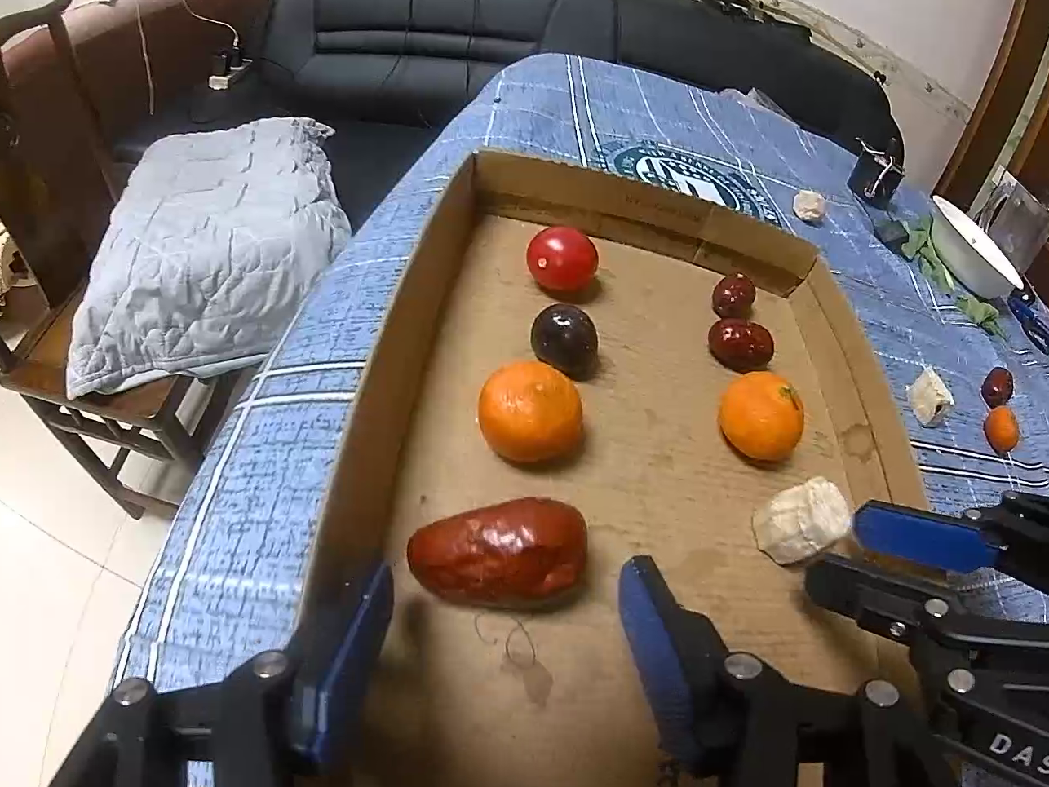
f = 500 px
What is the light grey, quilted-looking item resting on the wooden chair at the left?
It looks like a cushion or pillow.

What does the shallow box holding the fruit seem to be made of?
It seems to be made of brown cardboard.

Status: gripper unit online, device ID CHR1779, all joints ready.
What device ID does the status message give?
The device ID is CHR1779.

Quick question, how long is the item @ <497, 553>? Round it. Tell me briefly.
My estimate is 0.05 meters.

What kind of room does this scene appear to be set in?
A living room

